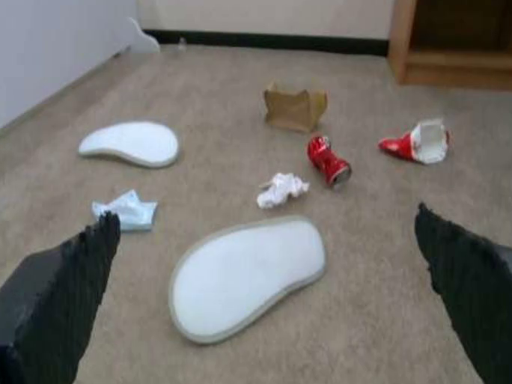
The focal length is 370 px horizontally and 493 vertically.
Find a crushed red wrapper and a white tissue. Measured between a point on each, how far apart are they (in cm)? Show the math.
Crushed red wrapper: pixel (328, 160), depth ≈ 80.3 cm
White tissue: pixel (281, 189), depth ≈ 76.5 cm
Gap in the image plane ≈ 12.0 cm
Depth gap = 80.3 - 76.5 = 3.8 cm
Straight-line distance = √(gap in the image plane² + depth gap²) = √(12.0² + 3.8²) = 12.6 cm
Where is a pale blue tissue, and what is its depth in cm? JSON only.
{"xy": [126, 209], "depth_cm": 70.7}
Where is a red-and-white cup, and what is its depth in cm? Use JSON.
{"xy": [419, 142], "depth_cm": 88.2}
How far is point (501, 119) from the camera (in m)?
1.07
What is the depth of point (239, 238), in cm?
55.9
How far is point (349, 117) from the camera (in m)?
1.09
